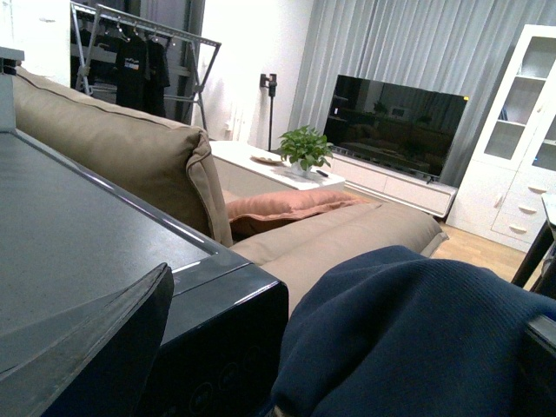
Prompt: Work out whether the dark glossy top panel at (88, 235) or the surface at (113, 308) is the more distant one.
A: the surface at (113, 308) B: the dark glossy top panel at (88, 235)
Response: B

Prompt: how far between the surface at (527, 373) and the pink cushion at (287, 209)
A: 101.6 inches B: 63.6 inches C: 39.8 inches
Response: C

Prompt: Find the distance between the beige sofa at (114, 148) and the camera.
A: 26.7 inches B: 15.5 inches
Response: A

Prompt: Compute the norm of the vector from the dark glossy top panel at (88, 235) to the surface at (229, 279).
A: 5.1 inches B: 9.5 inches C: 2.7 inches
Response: A

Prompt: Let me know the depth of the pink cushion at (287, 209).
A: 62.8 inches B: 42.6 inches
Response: B

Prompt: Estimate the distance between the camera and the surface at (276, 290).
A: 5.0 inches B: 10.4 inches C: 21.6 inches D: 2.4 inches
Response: B

